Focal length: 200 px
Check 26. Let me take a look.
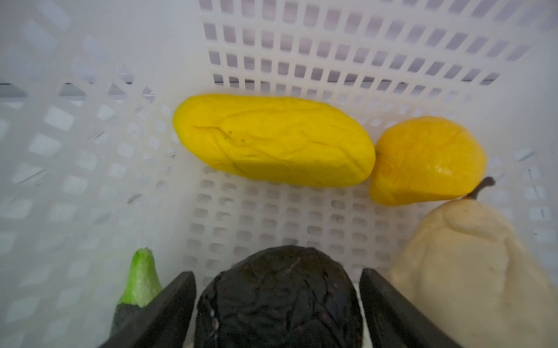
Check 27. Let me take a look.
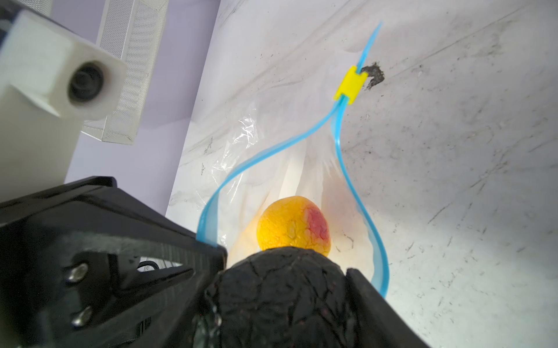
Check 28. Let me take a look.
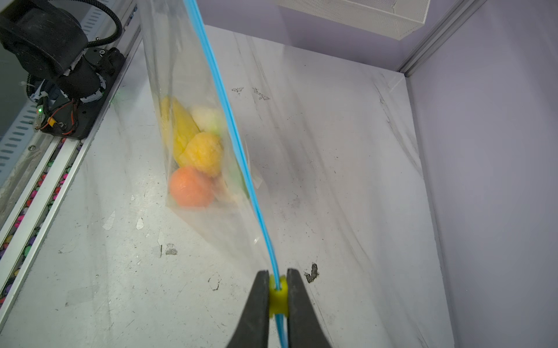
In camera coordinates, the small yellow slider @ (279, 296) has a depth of 81 millimeters.
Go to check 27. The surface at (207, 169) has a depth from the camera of 456 millimeters.
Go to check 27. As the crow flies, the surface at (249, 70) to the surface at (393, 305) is 398 millimeters.
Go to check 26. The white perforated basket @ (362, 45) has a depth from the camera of 103 millimeters.
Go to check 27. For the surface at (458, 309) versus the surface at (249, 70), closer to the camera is the surface at (458, 309).
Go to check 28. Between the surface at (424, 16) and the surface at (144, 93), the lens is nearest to the surface at (424, 16).
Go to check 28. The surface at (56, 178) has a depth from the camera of 333 millimeters.
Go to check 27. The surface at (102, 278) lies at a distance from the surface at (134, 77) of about 446 millimeters.
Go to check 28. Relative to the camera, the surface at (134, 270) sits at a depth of 306 millimeters.
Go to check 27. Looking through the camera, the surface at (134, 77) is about 414 millimeters away.
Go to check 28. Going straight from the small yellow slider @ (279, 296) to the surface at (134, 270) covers 331 millimeters.
